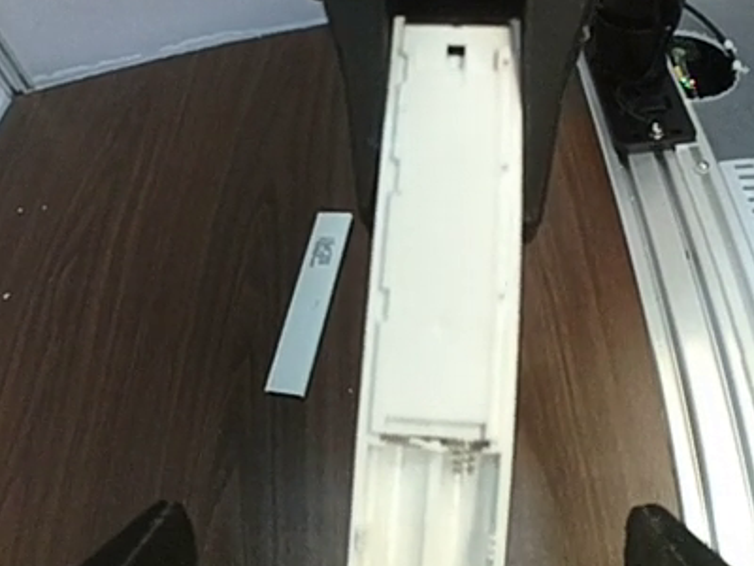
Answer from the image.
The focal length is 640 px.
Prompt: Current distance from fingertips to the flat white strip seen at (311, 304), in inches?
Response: ~14.2 inches

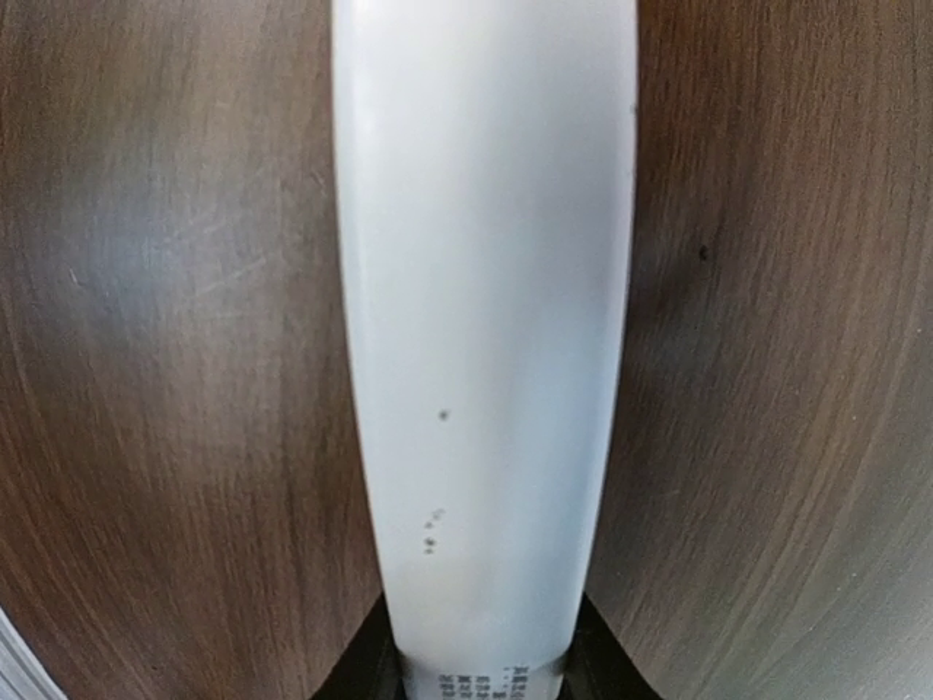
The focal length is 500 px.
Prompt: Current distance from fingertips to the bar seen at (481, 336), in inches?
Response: ~2.7 inches

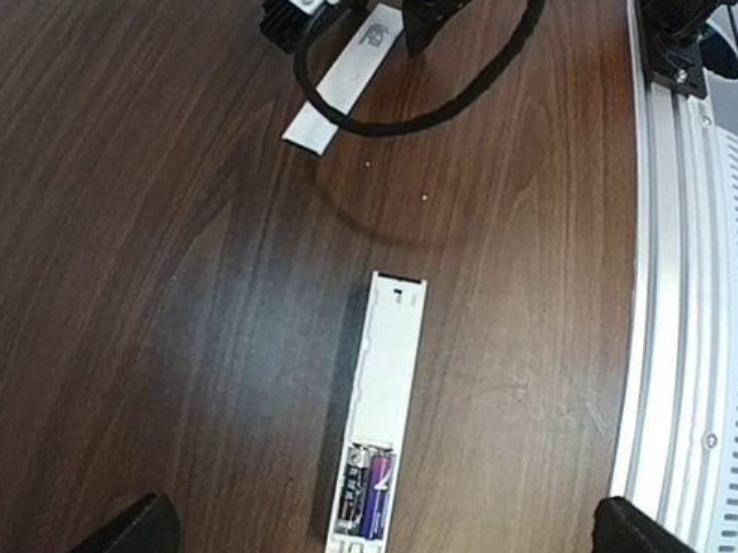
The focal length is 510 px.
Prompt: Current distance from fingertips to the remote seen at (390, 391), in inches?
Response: ~6.2 inches

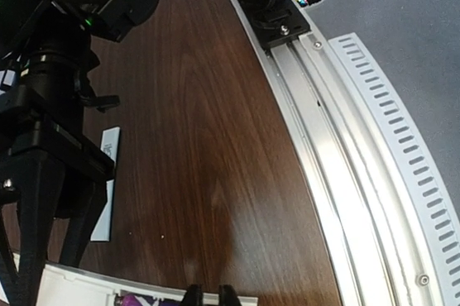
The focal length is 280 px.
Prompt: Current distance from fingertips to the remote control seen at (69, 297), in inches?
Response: ~2.6 inches

